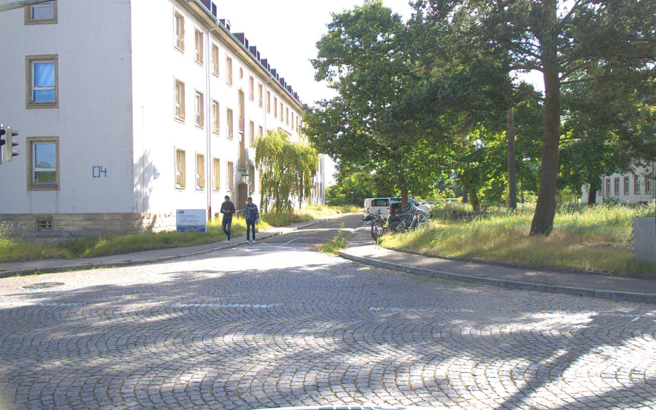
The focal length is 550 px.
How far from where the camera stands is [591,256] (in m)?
12.0

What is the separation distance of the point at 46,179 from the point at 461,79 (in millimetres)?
20868

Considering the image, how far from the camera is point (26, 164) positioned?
964 inches

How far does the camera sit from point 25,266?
46.6ft

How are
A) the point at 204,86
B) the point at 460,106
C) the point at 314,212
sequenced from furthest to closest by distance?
the point at 314,212 > the point at 204,86 > the point at 460,106

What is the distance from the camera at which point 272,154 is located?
42280 millimetres

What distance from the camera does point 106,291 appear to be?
980cm

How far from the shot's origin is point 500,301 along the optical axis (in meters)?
8.38

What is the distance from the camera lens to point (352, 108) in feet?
98.9

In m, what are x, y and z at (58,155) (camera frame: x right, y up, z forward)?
(-12.11, 1.95, 24.29)

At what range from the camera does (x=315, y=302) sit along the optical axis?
8423 mm

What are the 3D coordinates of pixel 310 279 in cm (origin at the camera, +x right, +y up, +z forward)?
(-46, -150, 1120)

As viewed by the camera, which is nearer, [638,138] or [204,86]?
[638,138]

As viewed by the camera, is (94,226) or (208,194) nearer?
(94,226)

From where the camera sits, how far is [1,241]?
15583mm

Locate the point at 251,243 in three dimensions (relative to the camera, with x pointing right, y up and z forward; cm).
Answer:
(-329, -160, 2231)

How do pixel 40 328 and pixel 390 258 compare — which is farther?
pixel 390 258

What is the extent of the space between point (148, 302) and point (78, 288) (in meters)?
2.54

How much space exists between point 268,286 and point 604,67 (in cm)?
1195

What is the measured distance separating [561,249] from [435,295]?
5.74 m

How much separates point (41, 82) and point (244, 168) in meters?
18.3

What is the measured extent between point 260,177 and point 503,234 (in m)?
31.4

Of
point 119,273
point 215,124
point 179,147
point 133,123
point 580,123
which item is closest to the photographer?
point 119,273
